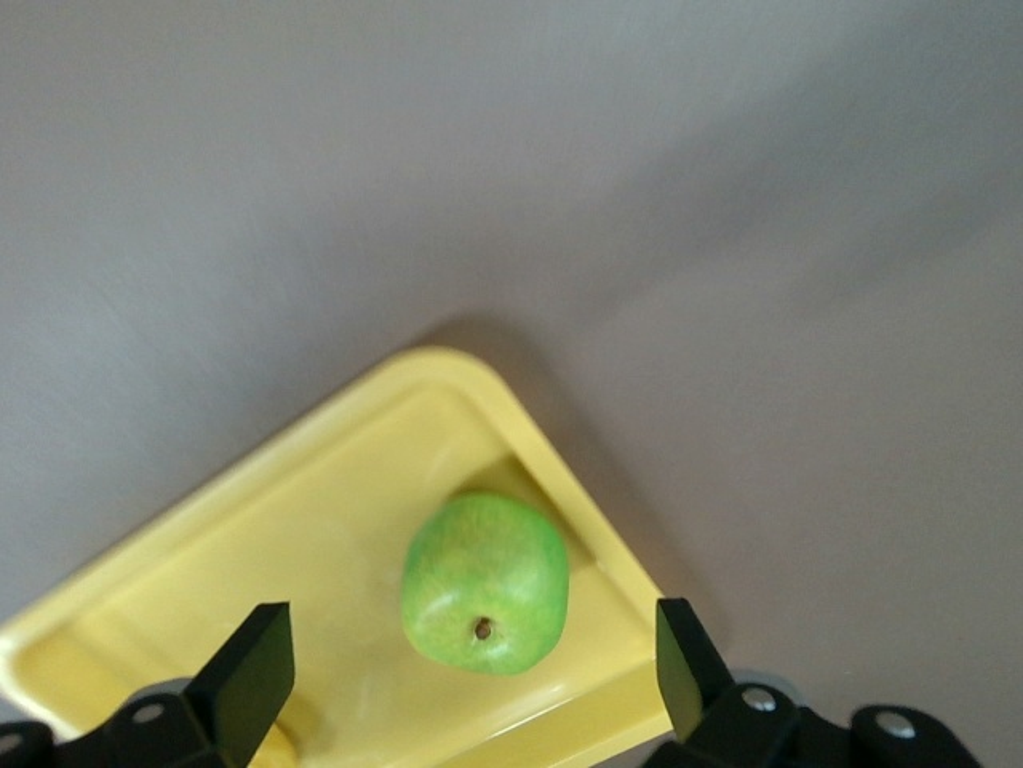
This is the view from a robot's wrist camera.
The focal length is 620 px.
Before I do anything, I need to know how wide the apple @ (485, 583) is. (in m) 0.071 m
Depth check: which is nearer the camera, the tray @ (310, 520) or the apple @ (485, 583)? the apple
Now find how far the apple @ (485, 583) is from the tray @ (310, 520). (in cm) 11.0 cm
